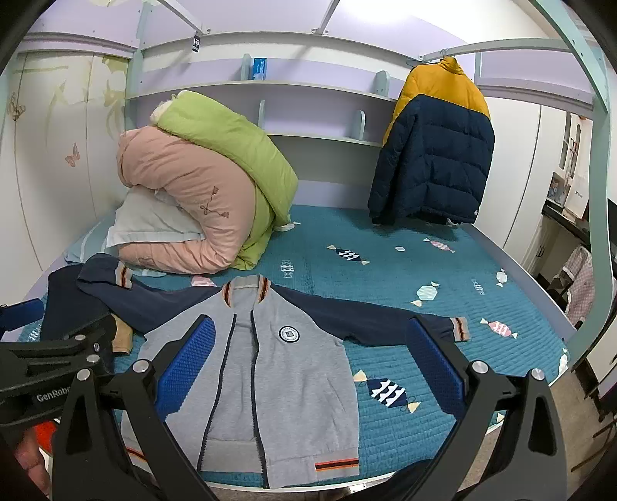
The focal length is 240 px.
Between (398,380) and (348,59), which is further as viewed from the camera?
(348,59)

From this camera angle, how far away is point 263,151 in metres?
0.775

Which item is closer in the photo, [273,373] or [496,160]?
[273,373]

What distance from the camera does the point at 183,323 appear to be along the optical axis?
51.6cm

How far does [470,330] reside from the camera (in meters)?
0.590

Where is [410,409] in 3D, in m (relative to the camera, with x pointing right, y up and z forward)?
(0.223, -0.340, 0.391)

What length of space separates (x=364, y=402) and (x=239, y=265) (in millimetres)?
562

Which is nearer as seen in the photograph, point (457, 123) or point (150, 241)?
point (150, 241)

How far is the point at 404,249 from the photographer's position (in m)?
0.994

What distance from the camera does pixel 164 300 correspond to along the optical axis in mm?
561

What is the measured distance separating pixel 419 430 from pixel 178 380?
50.3 centimetres

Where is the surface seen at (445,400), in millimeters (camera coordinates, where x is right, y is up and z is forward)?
(55, -60, 68)

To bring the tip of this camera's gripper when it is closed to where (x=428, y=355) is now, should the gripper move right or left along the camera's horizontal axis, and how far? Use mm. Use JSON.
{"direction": "right", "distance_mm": 54}

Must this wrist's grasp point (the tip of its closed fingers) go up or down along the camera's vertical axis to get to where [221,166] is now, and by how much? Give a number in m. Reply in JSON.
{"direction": "up", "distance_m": 0.282}

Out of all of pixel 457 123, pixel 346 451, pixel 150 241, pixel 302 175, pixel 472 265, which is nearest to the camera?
pixel 346 451

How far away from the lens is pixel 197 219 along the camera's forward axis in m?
0.658

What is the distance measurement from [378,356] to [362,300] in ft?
0.679

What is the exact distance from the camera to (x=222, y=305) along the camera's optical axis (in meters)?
0.596

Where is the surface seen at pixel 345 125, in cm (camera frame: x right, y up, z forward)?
(19.0, 62.2, 104.8)

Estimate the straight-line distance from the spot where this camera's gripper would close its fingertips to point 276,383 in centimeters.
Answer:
38.8

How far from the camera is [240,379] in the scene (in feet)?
1.409

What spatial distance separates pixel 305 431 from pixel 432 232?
1150 millimetres

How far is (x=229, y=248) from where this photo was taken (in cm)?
66.6

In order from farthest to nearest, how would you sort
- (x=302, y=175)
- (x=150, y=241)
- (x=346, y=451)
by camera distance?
(x=302, y=175) → (x=150, y=241) → (x=346, y=451)

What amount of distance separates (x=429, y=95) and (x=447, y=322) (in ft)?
2.847

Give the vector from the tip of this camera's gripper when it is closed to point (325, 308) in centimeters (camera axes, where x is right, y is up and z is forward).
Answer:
(4.9, -12.1, 51.1)

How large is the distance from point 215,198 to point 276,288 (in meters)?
0.315
